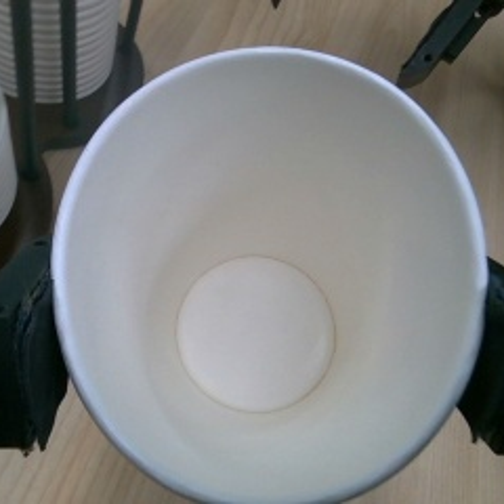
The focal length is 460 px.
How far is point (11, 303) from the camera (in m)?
0.07
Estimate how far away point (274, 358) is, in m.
0.11
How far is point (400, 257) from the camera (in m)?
0.09
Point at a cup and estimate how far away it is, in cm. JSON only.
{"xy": [271, 257], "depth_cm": 12.3}
